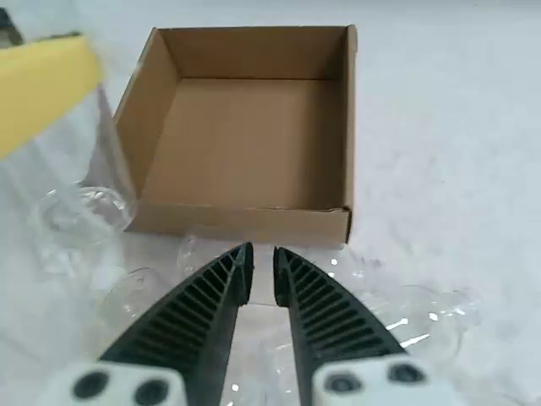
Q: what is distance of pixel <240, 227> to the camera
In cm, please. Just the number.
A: 22.0
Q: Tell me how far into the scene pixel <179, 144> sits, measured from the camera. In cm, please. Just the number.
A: 29.3
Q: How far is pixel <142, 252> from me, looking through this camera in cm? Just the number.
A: 24.8
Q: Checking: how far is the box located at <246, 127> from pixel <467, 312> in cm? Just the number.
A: 19.3
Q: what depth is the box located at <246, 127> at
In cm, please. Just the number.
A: 29.3
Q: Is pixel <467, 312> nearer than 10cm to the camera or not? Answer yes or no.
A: No.
